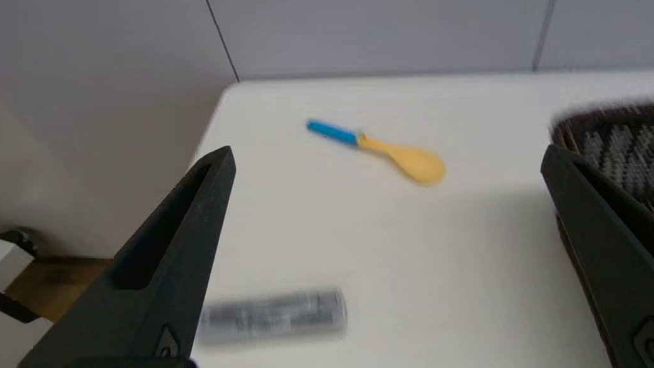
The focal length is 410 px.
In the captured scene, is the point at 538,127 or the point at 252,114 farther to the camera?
the point at 252,114

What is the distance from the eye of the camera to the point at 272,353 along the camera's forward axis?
341 mm

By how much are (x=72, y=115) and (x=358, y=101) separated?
0.484m

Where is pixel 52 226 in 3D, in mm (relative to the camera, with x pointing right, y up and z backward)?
(-695, -107, -1100)

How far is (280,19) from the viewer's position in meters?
0.505

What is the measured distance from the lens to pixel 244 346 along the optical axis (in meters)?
0.349

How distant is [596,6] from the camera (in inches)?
16.83

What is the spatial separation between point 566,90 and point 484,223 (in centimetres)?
23.1

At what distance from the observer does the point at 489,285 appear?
343mm

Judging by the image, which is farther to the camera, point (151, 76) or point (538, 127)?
point (151, 76)

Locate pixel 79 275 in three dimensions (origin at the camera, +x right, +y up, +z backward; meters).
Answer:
(-0.756, -0.282, -1.323)

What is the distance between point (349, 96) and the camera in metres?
0.530

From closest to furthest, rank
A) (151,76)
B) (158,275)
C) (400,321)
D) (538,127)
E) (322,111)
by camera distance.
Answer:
(158,275) < (400,321) < (538,127) < (322,111) < (151,76)

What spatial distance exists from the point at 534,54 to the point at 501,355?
36.7cm

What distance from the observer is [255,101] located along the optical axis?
0.555m

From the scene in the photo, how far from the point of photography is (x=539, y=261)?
348mm

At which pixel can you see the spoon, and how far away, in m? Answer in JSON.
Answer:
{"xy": [389, 152], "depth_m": 0.445}

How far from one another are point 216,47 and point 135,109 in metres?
0.199
